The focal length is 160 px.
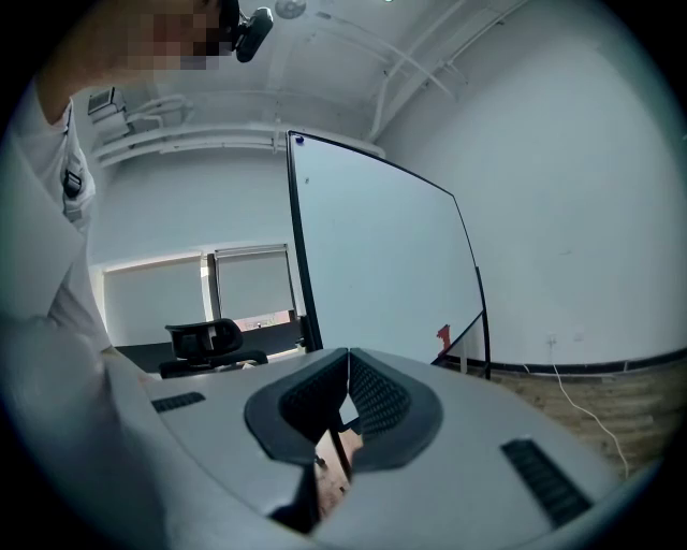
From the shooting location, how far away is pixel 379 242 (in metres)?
0.511

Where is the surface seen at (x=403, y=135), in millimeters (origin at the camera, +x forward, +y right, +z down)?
(1706, 759, -1815)

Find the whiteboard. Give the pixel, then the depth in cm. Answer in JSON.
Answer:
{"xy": [376, 258], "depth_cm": 49.0}

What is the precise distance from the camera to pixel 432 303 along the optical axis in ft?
2.001

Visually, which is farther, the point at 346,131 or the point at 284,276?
the point at 346,131

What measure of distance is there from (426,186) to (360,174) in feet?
1.710

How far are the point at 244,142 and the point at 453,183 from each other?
213.5cm

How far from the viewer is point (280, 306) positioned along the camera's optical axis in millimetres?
1511

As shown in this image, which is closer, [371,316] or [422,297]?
[371,316]

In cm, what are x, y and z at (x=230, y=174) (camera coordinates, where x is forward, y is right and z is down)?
(132.7, -120.5, -102.5)

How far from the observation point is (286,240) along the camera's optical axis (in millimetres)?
1552

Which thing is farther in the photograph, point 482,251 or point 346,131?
point 346,131

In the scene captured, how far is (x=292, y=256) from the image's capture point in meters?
1.587

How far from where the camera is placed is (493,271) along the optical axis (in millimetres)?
1163

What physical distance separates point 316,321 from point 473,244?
5.378 feet

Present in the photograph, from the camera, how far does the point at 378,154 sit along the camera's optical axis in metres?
1.722

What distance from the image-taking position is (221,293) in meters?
1.270

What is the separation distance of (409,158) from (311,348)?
2304 mm
